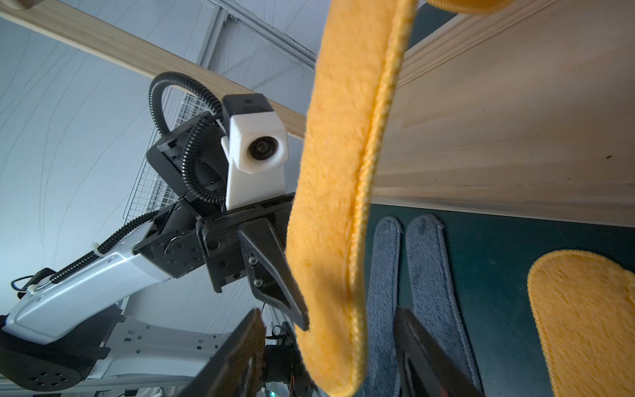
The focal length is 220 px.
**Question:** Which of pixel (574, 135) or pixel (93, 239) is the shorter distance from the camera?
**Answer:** Pixel (574, 135).

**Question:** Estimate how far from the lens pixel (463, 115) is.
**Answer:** Around 30.3 cm.

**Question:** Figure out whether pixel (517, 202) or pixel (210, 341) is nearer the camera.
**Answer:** Pixel (517, 202).

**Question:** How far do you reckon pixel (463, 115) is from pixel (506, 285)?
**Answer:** Around 20.3 cm.

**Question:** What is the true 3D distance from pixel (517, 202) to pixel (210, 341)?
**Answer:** Around 51.4 cm.

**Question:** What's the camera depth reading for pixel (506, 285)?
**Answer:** Around 21.2 cm.

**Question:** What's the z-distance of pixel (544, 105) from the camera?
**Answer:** Around 22.5 cm.

